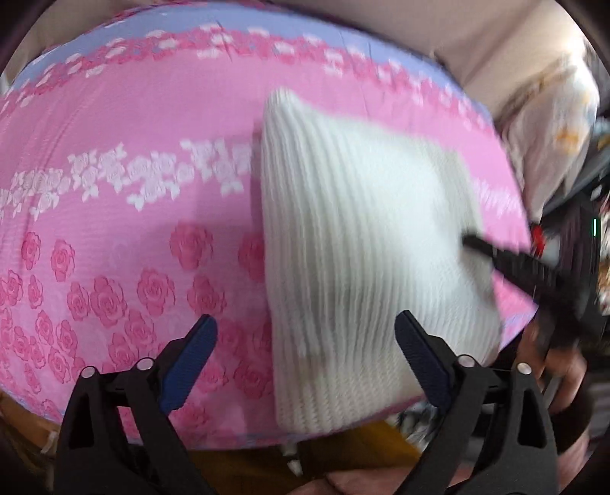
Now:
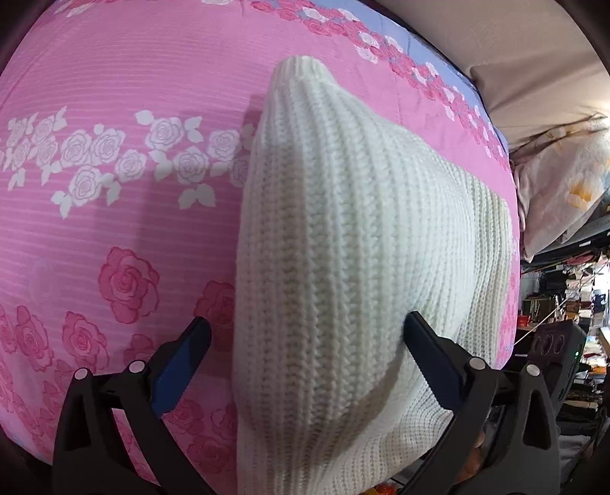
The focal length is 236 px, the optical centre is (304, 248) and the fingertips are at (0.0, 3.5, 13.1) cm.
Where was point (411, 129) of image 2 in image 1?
[379, 119]
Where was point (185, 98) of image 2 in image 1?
[208, 128]
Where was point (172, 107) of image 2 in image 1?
[201, 135]
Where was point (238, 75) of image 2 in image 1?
[240, 108]
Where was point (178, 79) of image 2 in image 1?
[201, 116]
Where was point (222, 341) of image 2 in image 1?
[258, 274]
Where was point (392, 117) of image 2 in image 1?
[359, 115]
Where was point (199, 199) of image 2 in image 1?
[233, 188]
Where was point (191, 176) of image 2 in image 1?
[226, 175]
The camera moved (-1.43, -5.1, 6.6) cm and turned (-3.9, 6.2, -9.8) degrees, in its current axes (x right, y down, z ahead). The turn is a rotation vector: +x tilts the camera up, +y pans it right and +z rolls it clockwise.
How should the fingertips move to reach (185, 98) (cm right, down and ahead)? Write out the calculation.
In image 1: (208, 128)
Lens distortion: too large to triangulate
Depth ≈ 11.8 cm
Right of the camera ≈ -7.9 cm
Down from the camera ≈ -10.0 cm
From the fingertips = (right, down, depth) − fingertips = (-7.9, -10.0, 11.8) − (0.0, 3.5, 13.1) = (-7.9, -13.5, -1.3) cm
Would closing now pinch that exact spot? no
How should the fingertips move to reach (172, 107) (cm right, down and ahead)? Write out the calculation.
In image 1: (201, 135)
Lens distortion: too large to triangulate
Depth ≈ 11.4 cm
Right of the camera ≈ -8.5 cm
Down from the camera ≈ -9.1 cm
From the fingertips = (right, down, depth) − fingertips = (-8.5, -9.1, 11.4) − (0.0, 3.5, 13.1) = (-8.5, -12.6, -1.7) cm
Would closing now pinch that exact spot? no
